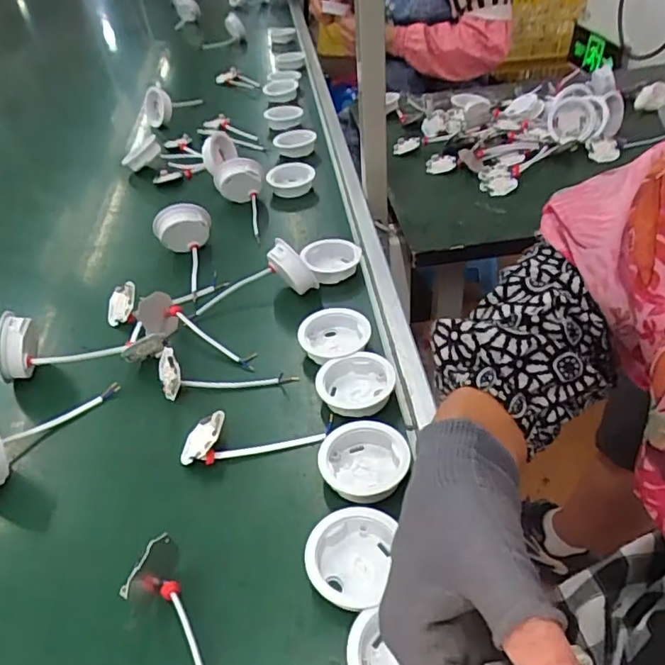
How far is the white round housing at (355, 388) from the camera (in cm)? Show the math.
Opposite edges: (314, 384), (395, 384)
Real size: about 7.5 cm
Size in the image = 395 - 314 = 81 px
Focal length: about 560 px
Distance from the camera = focal length * real size / size in the image = 560 * 7.5 / 81 = 51.9 cm
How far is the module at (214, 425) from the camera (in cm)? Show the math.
Opposite edges: (179, 459), (326, 432)
Real size: about 13.0 cm
Size in the image = sqrt((326 - 179)^2 + (459 - 432)^2) = 149 px
Distance from the camera = focal length * real size / size in the image = 560 * 13.0 / 149 = 48.9 cm
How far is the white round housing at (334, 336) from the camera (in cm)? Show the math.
Opposite edges: (300, 344), (369, 321)
Real size: about 7.5 cm
Size in the image = sqrt((369 - 300)^2 + (344 - 321)^2) = 73 px
Distance from the camera = focal length * real size / size in the image = 560 * 7.5 / 73 = 57.5 cm
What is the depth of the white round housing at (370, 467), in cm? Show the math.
Opposite edges: (317, 461), (411, 461)
Real size: about 7.6 cm
Size in the image = 411 - 317 = 94 px
Distance from the camera = focal length * real size / size in the image = 560 * 7.6 / 94 = 45.3 cm
